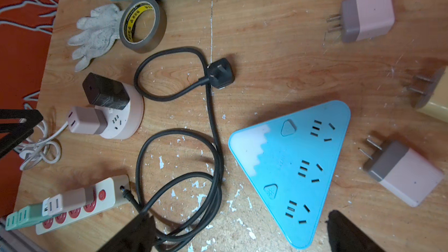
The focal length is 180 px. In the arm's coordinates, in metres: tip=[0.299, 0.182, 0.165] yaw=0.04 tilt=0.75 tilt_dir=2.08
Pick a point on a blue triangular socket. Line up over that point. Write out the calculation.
Blue triangular socket: at (292, 166)
Spot straight below the gripper: (281, 186)
Error right in the image ≈ 0.012 m
Error up in the image ≈ 0.020 m
Image right, in the arm's axes = (cos(yaw), sin(yaw)) = (cos(0.04), sin(0.04)) = (0.999, 0.040)
Image up, in the arm's axes = (-sin(yaw), cos(yaw)) = (-0.040, 0.999)
Move = error right × image right + error up × image up = 0.012 × (0.999, 0.040) + 0.020 × (-0.040, 0.999) = (0.011, 0.020) m
Goal = tip + move = (0.299, 0.182) + (0.011, 0.020) = (0.310, 0.202) m
Length of the move = √(0.011² + 0.020²) = 0.023 m
Already lined up (within 0.02 m)? 0.023 ≥ 0.02, so no
